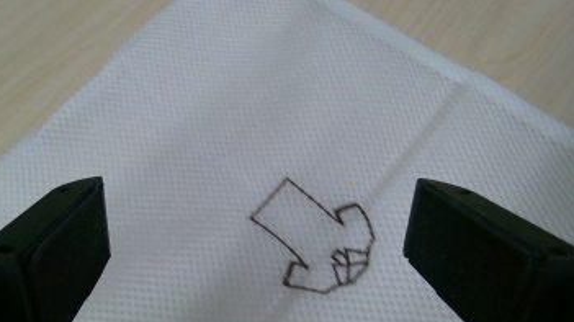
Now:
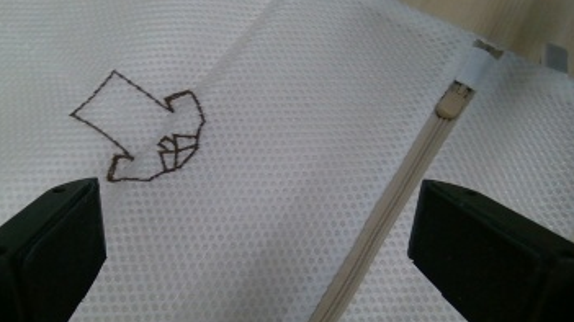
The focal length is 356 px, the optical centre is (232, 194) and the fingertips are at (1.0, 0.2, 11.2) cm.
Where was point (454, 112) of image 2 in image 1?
out of view
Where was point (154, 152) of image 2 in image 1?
[328, 265]
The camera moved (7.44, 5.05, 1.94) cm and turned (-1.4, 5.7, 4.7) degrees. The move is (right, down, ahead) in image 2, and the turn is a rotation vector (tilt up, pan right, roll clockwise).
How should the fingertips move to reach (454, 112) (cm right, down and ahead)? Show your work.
Same point in image 1: out of view, so can't triangulate
Estimated depth ≈ 19.0 cm
Right of the camera ≈ 12.0 cm
Down from the camera ≈ -4.5 cm
Offset = (right, down, depth) - fingertips = (12.0, -4.5, 19.0) - (1.0, 0.2, 11.2) = (11.0, -4.7, 7.8) cm
Would the fingertips close on that exact spot? no
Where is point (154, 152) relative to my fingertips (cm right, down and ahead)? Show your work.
Same point in image 1: (328, 265)
Lens distortion: small
With the camera's turn undone = (328, 265) rotated by (1.4, -5.7, -4.7) degrees = (296, 248)
Shift in x = 296 - 154 = 142 px
Pixels from centre = 296 - 232 = 64 px
Depth = (focal length · move right - pixels from centre · move ahead) / shift = (356 · 7.44 - 64 · 1.94) / 142 = (2648.64 - 124.16) / 142 = 2524.48 / 142 = 17.8 cm
Right of the camera = (x - centre x) · depth / focal length = (154 - 232) · 17.8 / 356 = -3.9 cm
Down from the camera = (y - centre y) · depth / focal length = (152 - 194) · 17.8 / 356 = -2.1 cm
Offset = (right, down, depth) - fingertips = (-3.9, -2.1, 17.8) - (1.0, 0.2, 11.2) = (-4.9, -2.3, 6.6) cm
Would the fingertips close on that exact spot? no
